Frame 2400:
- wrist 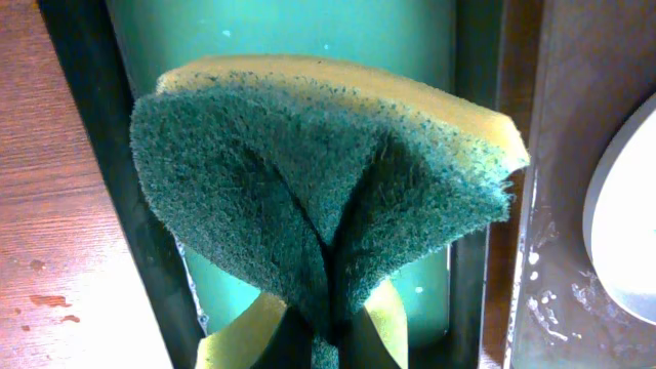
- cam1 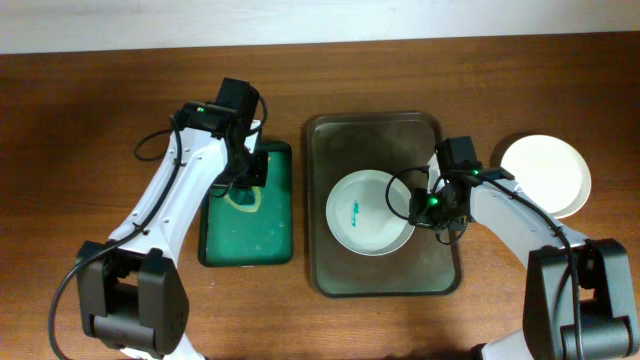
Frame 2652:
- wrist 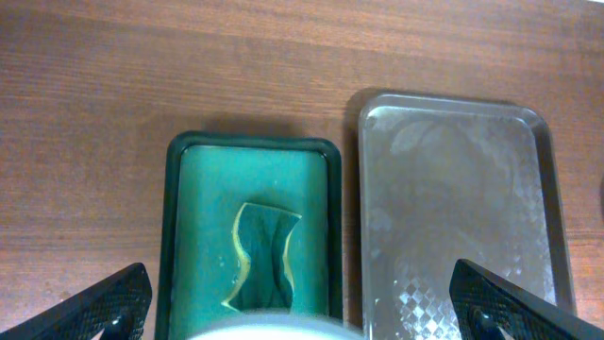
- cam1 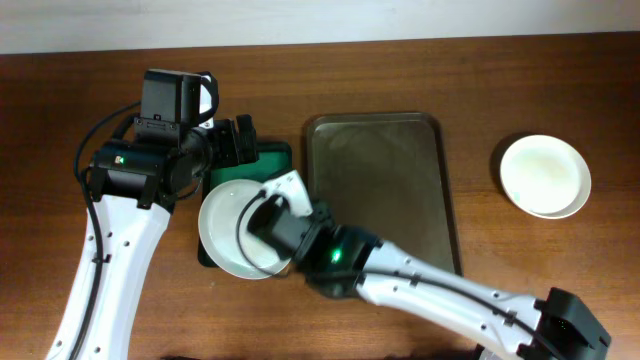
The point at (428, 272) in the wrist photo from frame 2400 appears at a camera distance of 22 cm.
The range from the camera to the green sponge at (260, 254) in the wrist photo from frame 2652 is 33 cm.
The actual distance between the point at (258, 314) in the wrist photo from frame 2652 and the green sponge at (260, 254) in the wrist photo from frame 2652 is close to 6 cm.
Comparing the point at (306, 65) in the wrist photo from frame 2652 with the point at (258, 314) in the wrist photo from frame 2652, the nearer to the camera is the point at (258, 314) in the wrist photo from frame 2652.
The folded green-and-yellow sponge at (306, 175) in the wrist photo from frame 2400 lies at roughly 6 cm from the camera.
